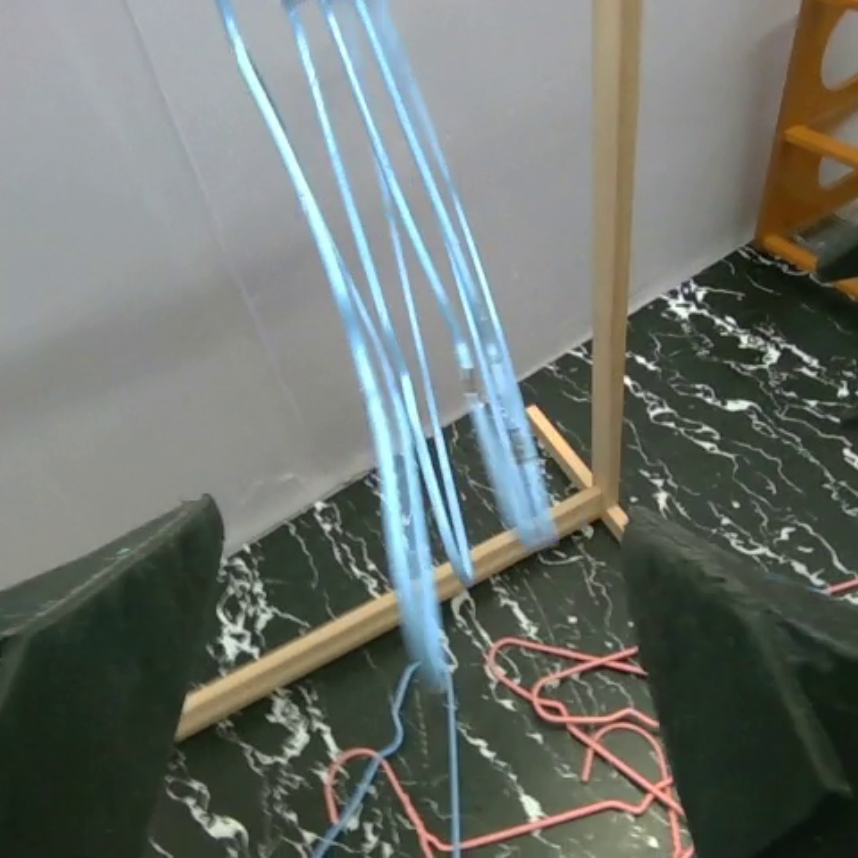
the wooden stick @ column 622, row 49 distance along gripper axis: 27.9 cm
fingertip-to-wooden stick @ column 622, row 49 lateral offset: 9.6 cm to the right
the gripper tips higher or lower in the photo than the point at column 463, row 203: lower
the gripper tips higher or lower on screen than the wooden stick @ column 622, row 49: lower
